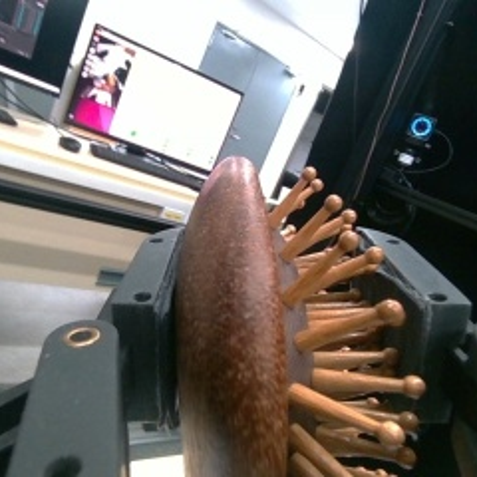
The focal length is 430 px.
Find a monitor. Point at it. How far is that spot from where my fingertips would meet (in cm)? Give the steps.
Where the fingertips would meet: pixel (264, 267), depth ≈ 11.4 cm
Monitor: pixel (146, 102), depth ≈ 160.9 cm
Ahead = object depth - fingertip depth = 160.9 - 11.4 = 149.5 cm
Right of the fingertips ≈ -31.4 cm
Down from the fingertips ≈ -51.7 cm
Total distance = sqrt(ahead^2 + right^2 + down^2) = sqrt(149.5^2 + (-31.4)^2 + (-51.7)^2) = 161.3 cm
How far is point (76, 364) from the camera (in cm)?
6.6
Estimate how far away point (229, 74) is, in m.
4.46
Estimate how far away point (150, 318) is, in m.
0.08
